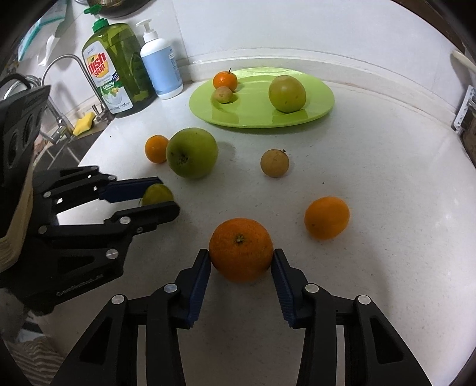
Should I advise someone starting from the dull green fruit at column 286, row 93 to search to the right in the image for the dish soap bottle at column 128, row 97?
no
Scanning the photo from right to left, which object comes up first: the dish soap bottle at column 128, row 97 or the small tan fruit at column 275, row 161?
the small tan fruit
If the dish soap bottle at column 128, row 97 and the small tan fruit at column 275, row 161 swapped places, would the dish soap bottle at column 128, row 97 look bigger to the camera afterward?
yes
